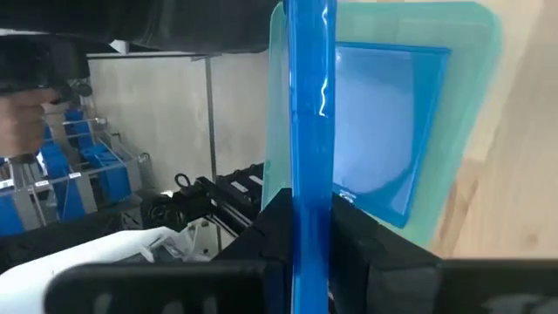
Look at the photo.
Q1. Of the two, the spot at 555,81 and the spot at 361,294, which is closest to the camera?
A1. the spot at 361,294

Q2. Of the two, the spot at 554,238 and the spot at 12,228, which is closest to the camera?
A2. the spot at 554,238

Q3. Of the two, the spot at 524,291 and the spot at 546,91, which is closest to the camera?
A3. the spot at 524,291

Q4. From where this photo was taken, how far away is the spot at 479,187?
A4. 23.5 centimetres

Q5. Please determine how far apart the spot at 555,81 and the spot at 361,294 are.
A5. 22.6 centimetres

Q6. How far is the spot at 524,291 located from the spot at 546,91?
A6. 23.0 centimetres

